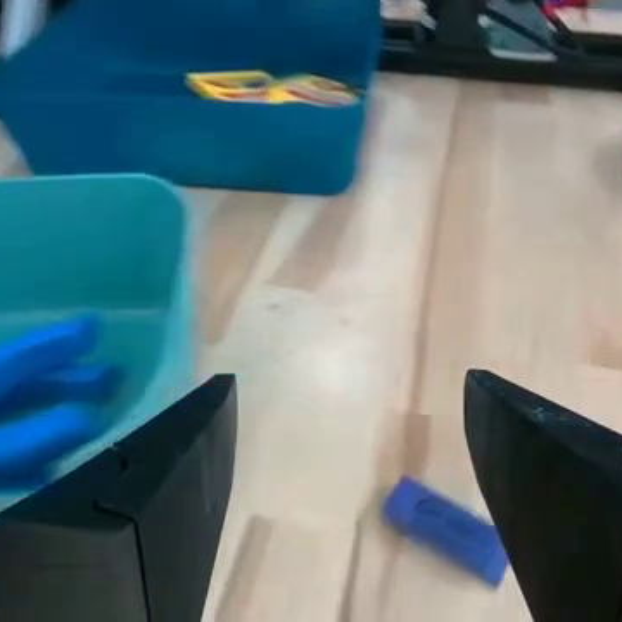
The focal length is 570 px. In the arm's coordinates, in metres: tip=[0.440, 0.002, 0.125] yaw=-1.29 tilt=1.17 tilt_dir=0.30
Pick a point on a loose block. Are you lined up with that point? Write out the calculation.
Loose block: pixel (444, 526)
Going straight down, the gripper lands: below the picture
Gap right in the picture ≈ 0.036 m
Gap up in the picture ≈ 0.032 m
Picture right, in the arm's axes = (cos(yaw), sin(yaw)) = (cos(-1.29), sin(-1.29)) = (0.277, -0.961)
Picture up, in the arm's axes = (-sin(yaw), cos(yaw)) = (0.961, 0.277)
Move = gap right × picture right + gap up × picture up = 0.036 × (0.277, -0.961) + 0.032 × (0.961, 0.277) = (0.041, -0.026) m
Goal = tip + move = (0.440, 0.002) + (0.041, -0.026) = (0.481, -0.024) m
Distance to move = √(0.041² + (-0.026)²) = 0.049 m
Lined up (within 0.02 m)? 0.049 ≥ 0.02, so no
